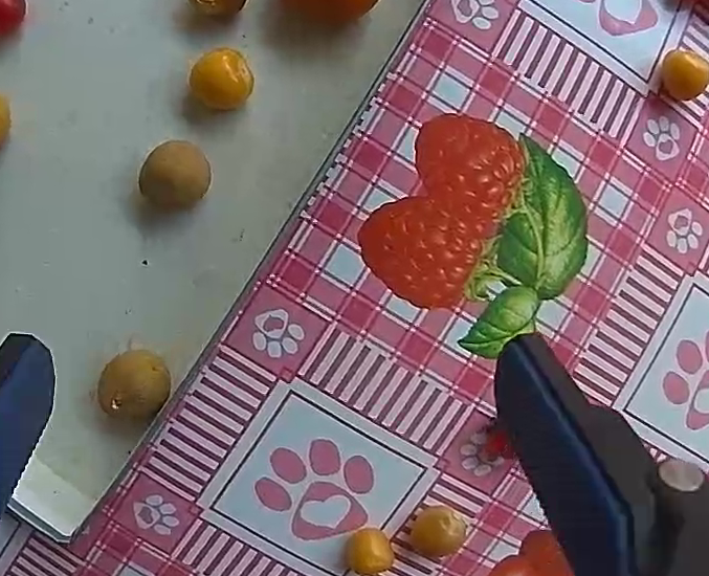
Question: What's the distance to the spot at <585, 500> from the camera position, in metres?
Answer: 0.085

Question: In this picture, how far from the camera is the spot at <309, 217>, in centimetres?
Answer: 24.2

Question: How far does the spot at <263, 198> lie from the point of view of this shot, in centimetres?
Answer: 23.6

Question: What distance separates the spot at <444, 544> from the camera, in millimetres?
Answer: 241

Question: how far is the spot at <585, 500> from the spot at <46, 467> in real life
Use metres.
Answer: 0.229

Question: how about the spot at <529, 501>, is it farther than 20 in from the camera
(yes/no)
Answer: No

